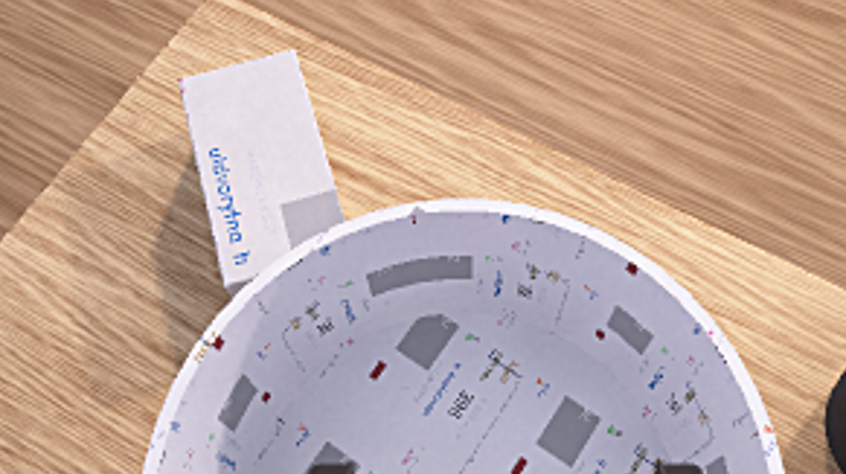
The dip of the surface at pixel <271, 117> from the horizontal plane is 0°.
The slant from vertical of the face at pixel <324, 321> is 1°.
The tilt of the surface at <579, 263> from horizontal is 90°.
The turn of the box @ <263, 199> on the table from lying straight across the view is 73°.
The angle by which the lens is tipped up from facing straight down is 23°.
